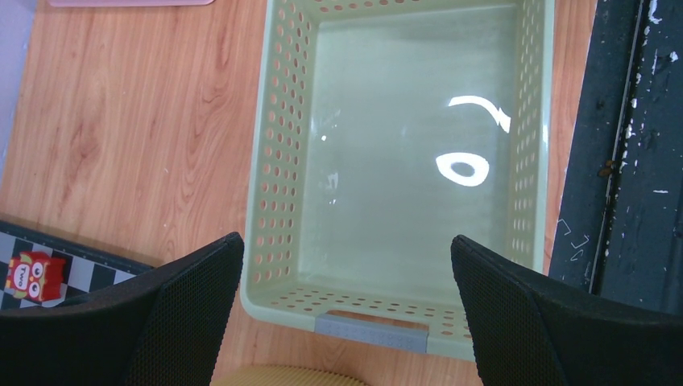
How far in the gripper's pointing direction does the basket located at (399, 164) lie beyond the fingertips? 15 cm
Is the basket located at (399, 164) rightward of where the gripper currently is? yes
